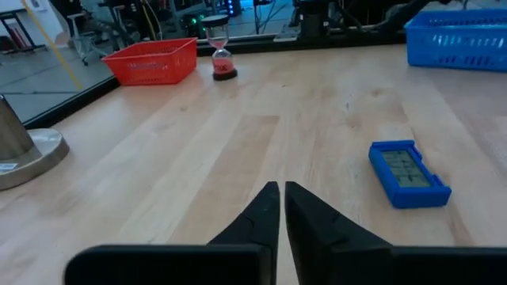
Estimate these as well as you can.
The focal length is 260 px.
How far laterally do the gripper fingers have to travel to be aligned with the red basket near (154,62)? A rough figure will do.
0.19 meters left
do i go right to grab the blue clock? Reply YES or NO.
YES
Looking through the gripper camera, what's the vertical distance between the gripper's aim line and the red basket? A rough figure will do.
0.04 meters up
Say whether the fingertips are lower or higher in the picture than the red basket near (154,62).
lower
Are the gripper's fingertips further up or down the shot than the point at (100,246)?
up
